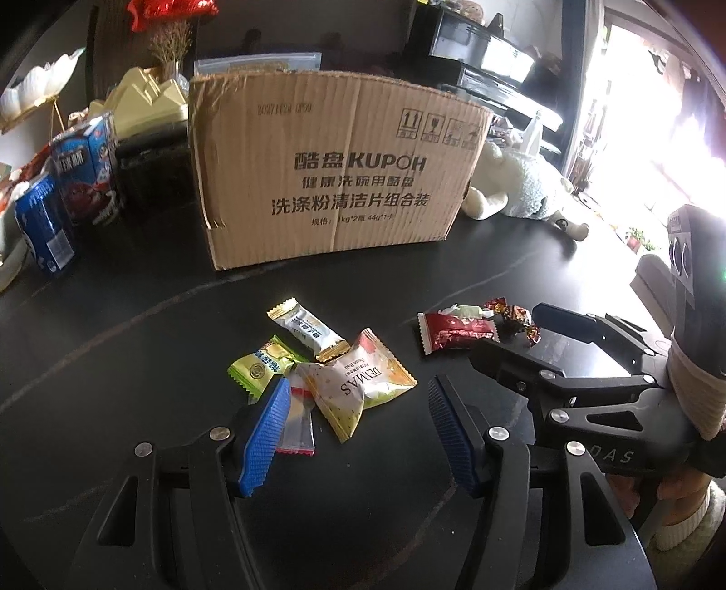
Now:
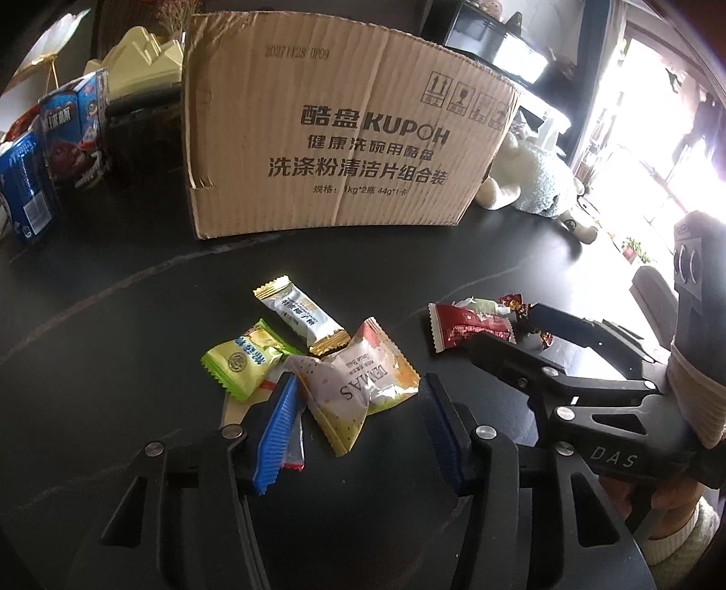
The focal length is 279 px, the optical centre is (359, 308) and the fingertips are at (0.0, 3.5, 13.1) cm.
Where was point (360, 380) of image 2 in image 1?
[356, 379]
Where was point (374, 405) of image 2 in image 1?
[369, 398]
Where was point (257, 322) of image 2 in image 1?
[271, 338]
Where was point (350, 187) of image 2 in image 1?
[343, 217]
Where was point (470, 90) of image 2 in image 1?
[441, 118]
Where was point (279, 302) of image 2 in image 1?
[289, 320]
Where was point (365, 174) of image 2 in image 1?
[354, 205]
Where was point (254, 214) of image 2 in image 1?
[262, 247]
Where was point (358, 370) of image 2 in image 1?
[354, 371]
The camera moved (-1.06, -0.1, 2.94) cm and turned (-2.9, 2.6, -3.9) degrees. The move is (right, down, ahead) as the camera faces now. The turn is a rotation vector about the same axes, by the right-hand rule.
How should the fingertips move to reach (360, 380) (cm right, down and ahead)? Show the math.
In image 1: (356, 379)
Lens distortion: small
Corrected for the turn = (356, 379) rotated by (2.9, -2.6, 3.9) degrees = (339, 363)
Shift in x = 339 - 360 = -21 px
Pixels from centre = 339 - 359 = -20 px
Depth = (focal length * move right - pixels from centre * move ahead) / shift = (279 * (-1.06) - (-20) * 2.94) / (-21) = (-295.74 - (-58.8)) / (-21) = -236.94 / (-21) = 11.3 cm
Right of the camera = (x - centre x) * depth / focal length = (360 - 359) * 11.3 / 279 = 0.0 cm
Down from the camera = (y - centre y) * depth / focal length = (380 - 308) * 11.3 / 279 = 2.9 cm
From the fingertips = (right, down, depth) - fingertips = (0.0, 2.9, 11.3) - (0.0, 3.5, 13.1) = (0.0, -0.6, -1.8) cm
Between the fingers? yes
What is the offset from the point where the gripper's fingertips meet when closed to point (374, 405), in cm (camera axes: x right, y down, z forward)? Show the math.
In image 1: (369, 398)
Lens distortion: small
Corrected for the turn = (369, 398) rotated by (2.9, -2.6, 3.9) degrees = (351, 383)
Shift in x = 351 - 374 = -23 px
Pixels from centre = 351 - 359 = -8 px
Depth = (focal length * move right - pixels from centre * move ahead) / shift = (279 * (-1.06) - (-8) * 2.94) / (-23) = (-295.74 - (-23.52)) / (-23) = -272.22 / (-23) = 11.8 cm
Right of the camera: about 0.7 cm
Down from the camera: about 4.3 cm
From the fingertips = (right, down, depth) - fingertips = (0.7, 4.3, 11.8) - (0.0, 3.5, 13.1) = (0.7, 0.8, -1.3) cm
Between the fingers? yes
